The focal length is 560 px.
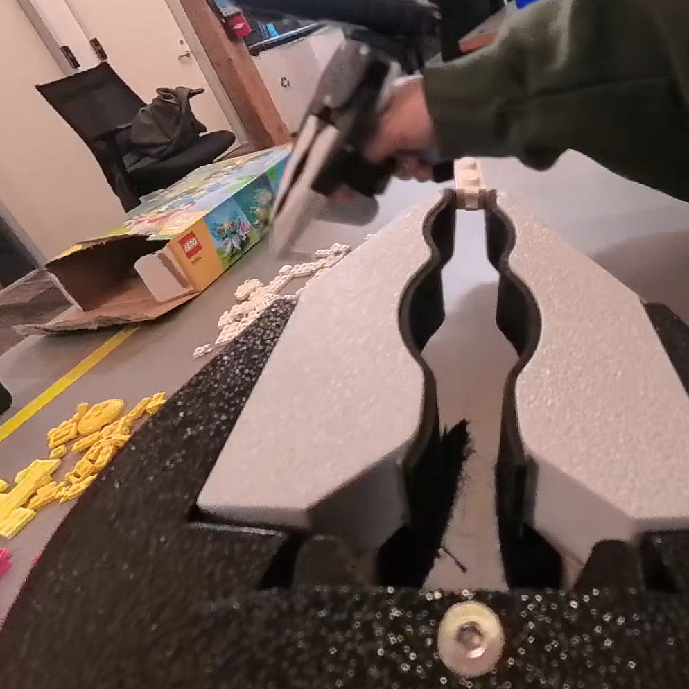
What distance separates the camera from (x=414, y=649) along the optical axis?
54 mm

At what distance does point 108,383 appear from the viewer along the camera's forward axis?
0.506 metres

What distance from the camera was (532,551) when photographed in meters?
0.218

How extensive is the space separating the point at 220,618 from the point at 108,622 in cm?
1.3

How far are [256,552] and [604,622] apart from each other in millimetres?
36

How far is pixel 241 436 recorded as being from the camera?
8.0 cm

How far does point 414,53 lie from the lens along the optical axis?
0.372m

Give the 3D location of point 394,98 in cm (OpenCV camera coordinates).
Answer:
(3.2, -15.9, 33.9)

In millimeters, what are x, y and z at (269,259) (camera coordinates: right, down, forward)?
(-70, -92, 590)

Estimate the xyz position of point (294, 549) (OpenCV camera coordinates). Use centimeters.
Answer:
(-0.4, 2.1, 6.8)

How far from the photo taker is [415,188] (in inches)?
23.17

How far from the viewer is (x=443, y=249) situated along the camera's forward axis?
0.396 feet

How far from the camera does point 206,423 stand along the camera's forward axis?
82mm

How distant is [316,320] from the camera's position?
0.095 m
